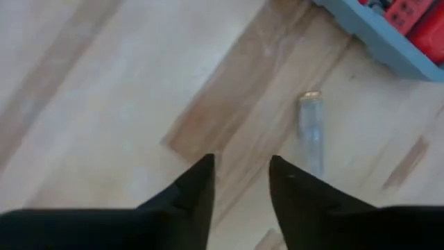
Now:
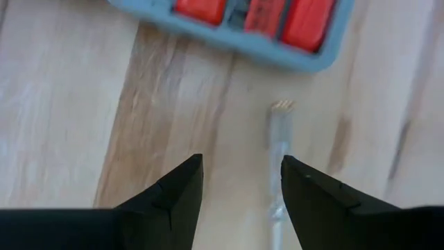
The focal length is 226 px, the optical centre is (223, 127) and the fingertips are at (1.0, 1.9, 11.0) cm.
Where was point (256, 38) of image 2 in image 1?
[392, 30]
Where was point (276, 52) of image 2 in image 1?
[406, 49]
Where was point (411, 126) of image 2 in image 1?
out of view
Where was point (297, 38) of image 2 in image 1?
[430, 43]
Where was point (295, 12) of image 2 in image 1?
[436, 20]
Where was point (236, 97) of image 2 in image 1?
[336, 82]
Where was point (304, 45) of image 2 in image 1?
[432, 53]
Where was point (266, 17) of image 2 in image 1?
[406, 15]
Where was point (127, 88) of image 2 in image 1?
[247, 34]
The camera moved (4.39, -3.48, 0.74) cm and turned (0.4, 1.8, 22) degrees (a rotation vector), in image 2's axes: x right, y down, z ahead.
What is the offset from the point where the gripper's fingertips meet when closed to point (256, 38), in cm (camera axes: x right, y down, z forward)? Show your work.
Same point in image 1: (392, 30)
Lens distortion: small
Without the rotation = (392, 30) rotated by (-0.4, -1.8, -22) degrees = (334, -20)
Shift in x = 334 - 256 = 78 px
Pixels from centre = 334 - 223 = 111 px
Depth = (focal length × move right - pixels from centre × move ahead) / shift = (226 × 4.39 - 111 × 0.74) / 78 = (992.14 - 82.14) / 78 = 910 / 78 = 11.7 cm
Right of the camera = (x - centre x) × depth / focal length = (256 - 223) × 11.7 / 226 = 1.7 cm
Down from the camera = (y - centre y) × depth / focal length = (38 - 127) × 11.7 / 226 = -4.6 cm
From the fingertips = (right, down, depth) - fingertips = (1.7, -4.6, 11.7) - (1.0, 1.9, 11.0) = (0.7, -6.5, 0.7) cm
Would the fingertips close on that exact spot? no
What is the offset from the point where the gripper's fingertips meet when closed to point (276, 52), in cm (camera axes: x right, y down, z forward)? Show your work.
Same point in image 1: (406, 49)
Lens distortion: small
Without the rotation = (406, 49) rotated by (-0.4, -1.8, -22) degrees = (353, -8)
Shift in x = 353 - 276 = 77 px
Pixels from centre = 353 - 223 = 130 px
Depth = (focal length × move right - pixels from centre × move ahead) / shift = (226 × 4.39 - 130 × 0.74) / 77 = (992.14 - 96.2) / 77 = 895.94 / 77 = 11.6 cm
Right of the camera = (x - centre x) × depth / focal length = (276 - 223) × 11.6 / 226 = 2.7 cm
Down from the camera = (y - centre y) × depth / focal length = (52 - 127) × 11.6 / 226 = -3.8 cm
From the fingertips = (right, down, depth) - fingertips = (2.7, -3.8, 11.6) - (1.0, 1.9, 11.0) = (1.7, -5.7, 0.6) cm
Would the fingertips close on that exact spot? no
